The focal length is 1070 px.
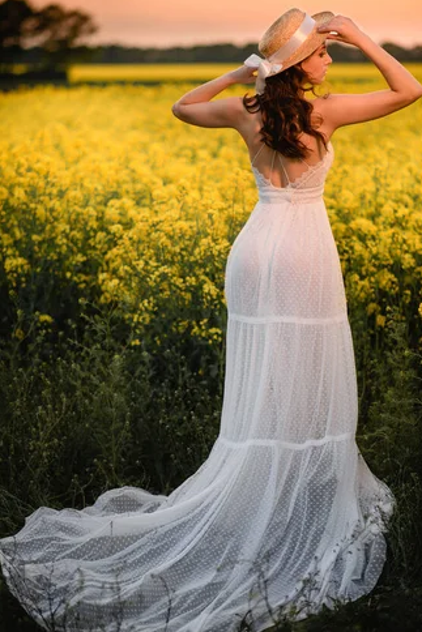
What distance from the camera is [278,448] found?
14.7ft

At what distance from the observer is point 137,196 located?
8976 mm

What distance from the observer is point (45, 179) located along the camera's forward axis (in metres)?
8.53

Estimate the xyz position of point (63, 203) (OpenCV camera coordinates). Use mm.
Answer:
(-1140, -872, 8239)

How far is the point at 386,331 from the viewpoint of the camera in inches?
256

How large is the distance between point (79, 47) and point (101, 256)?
91.5 ft

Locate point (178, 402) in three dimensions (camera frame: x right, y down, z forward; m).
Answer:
(-0.19, 0.50, 6.23)

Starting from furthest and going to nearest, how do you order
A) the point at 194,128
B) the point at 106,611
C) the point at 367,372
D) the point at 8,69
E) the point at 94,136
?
the point at 8,69, the point at 194,128, the point at 94,136, the point at 367,372, the point at 106,611

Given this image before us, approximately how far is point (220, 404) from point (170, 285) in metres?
0.98

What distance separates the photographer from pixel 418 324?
6773 mm

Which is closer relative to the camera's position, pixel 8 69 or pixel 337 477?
pixel 337 477

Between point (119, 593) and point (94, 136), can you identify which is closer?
point (119, 593)

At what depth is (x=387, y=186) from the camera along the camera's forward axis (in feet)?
27.3

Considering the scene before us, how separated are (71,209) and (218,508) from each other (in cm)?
426

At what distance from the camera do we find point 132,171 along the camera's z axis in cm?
994

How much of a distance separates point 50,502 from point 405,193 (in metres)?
4.22

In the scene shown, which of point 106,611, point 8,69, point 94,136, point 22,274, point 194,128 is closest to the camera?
point 106,611

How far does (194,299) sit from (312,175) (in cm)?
242

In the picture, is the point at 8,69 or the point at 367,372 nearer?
the point at 367,372

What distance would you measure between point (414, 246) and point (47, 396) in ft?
8.37

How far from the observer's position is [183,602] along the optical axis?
4.31 metres

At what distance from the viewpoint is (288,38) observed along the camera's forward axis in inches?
162

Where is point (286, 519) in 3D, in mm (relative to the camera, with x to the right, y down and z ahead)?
(316, 848, 4479)
